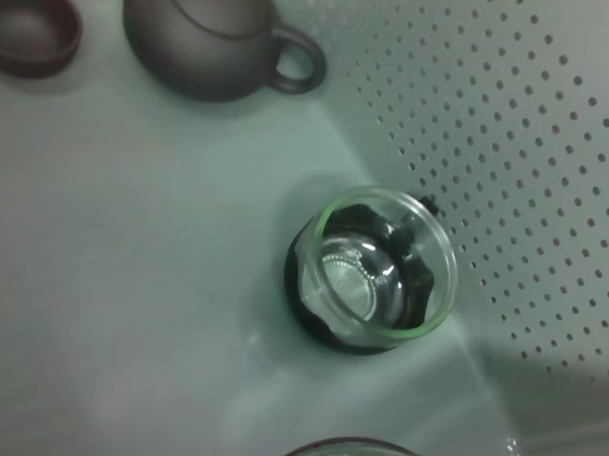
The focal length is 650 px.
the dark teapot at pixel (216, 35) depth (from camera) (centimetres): 32.5
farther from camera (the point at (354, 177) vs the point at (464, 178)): point at (354, 177)
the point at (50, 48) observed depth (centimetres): 32.1
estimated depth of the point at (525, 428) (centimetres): 34.3
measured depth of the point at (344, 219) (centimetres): 32.9
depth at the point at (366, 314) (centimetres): 33.2
